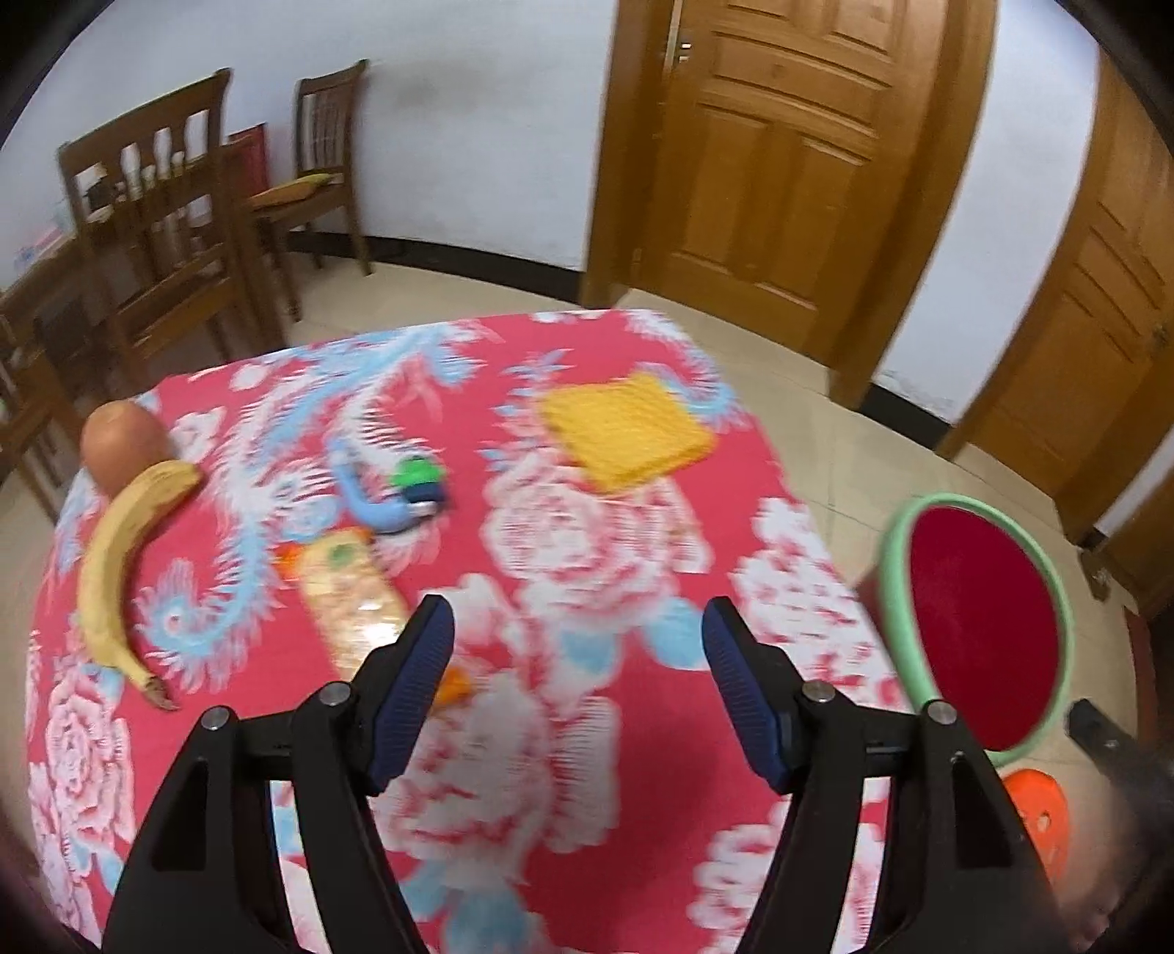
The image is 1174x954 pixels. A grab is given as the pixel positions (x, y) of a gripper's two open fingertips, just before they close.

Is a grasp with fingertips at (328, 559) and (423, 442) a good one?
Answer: No

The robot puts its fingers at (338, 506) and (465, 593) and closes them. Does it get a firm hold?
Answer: No

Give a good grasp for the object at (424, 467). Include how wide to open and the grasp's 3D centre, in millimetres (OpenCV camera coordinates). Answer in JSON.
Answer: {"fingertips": [[321, 489], [459, 508]], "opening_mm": 84, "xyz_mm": [-106, 6, 225]}

